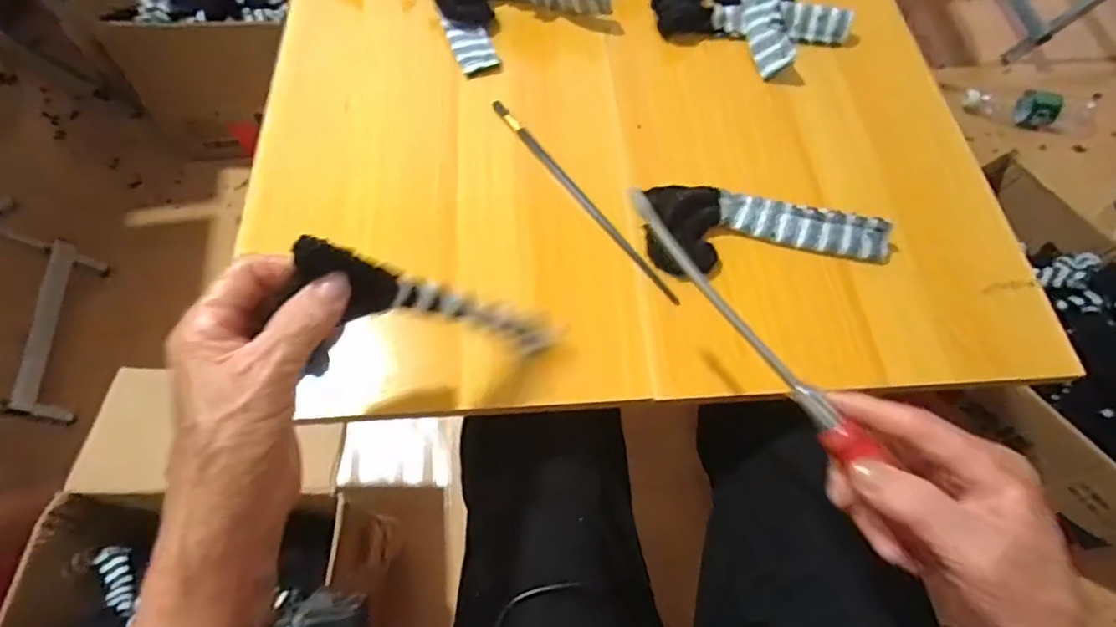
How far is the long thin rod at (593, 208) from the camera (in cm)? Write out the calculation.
Opposite edges: (493, 100), (677, 305)
True size ≈ 21.8 cm
Apparent size = √((677 - 493)² + (305 - 100)²) = 275 px
Focal length ≈ 590 px
Depth = focal length · true size / apparent size = 590 · 21.8 / 275 = 46.8 cm
